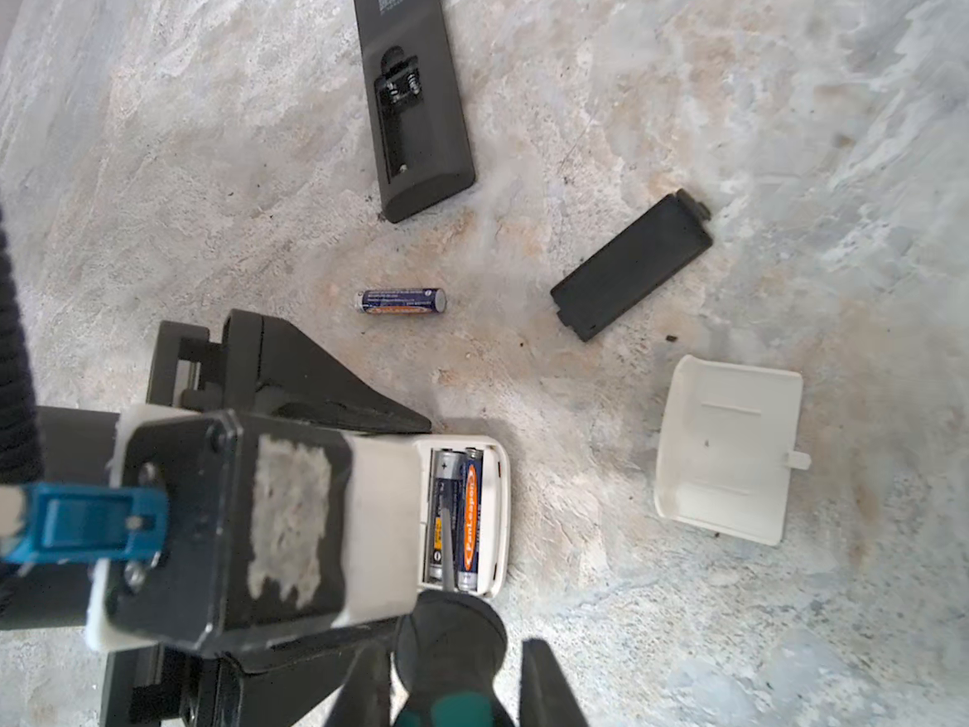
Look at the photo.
Which way the loose battery moves to reach the black cover near (629,274), left or right in the image: right.
toward the black remote, the camera-relative depth direction for the white cover near (729,458): farther
In this shot, the vertical image direction of the white cover near (729,458) with respect to the black remote is down.
